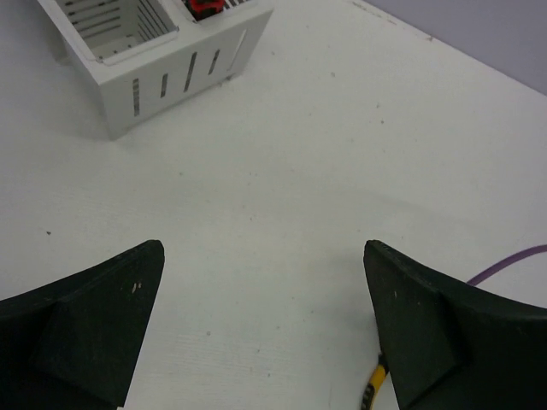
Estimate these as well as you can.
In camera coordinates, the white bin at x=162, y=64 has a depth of 11.7 inches.
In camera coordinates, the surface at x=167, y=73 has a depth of 12.5 inches.
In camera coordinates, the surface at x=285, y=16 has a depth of 19.4 inches.
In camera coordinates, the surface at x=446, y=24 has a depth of 22.7 inches.
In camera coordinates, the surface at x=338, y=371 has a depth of 17.1 inches.
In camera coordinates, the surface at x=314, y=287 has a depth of 17.4 inches.
